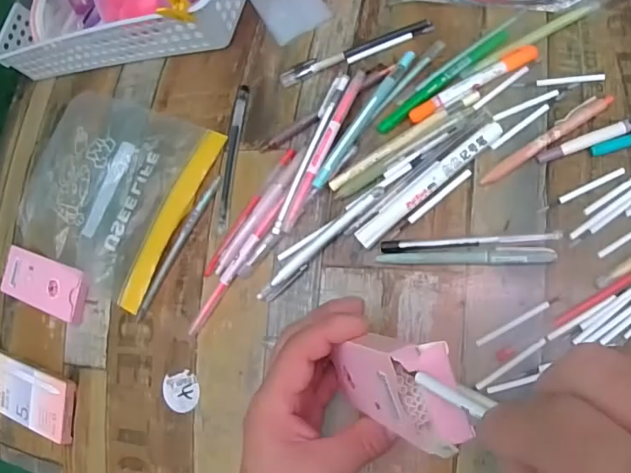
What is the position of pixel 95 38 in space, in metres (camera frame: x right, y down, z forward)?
(-0.248, -0.209, 0.496)

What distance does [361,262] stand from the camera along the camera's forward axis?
1.363 ft

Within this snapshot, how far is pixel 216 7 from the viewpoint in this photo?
46.7 cm

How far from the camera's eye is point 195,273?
457mm

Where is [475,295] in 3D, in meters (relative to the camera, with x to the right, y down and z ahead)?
(0.121, 0.045, 0.384)

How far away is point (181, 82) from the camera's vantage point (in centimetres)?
51.8

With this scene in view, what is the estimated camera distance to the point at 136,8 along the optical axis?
51.6 cm

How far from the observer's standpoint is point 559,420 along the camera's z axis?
131 mm

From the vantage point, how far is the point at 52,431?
44.6cm

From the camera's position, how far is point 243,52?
0.507 meters

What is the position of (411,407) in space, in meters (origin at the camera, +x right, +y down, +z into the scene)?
(0.044, 0.082, 0.240)

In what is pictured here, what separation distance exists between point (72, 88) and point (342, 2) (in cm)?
32.9

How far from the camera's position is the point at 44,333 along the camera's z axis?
494mm
